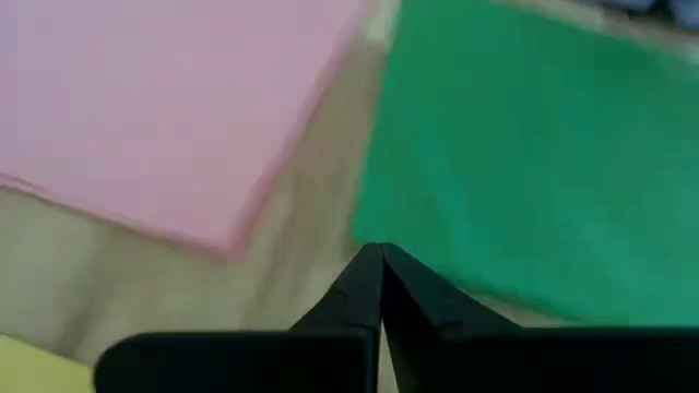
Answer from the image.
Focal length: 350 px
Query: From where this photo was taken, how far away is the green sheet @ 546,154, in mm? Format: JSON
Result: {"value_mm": 198}
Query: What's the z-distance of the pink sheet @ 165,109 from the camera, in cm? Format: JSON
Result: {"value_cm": 17.3}
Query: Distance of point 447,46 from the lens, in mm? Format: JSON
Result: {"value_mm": 228}
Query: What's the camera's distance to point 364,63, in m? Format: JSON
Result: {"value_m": 0.210}
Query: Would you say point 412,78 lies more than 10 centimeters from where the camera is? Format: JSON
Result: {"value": true}
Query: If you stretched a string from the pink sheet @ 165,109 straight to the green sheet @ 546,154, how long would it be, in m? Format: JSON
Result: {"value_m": 0.204}
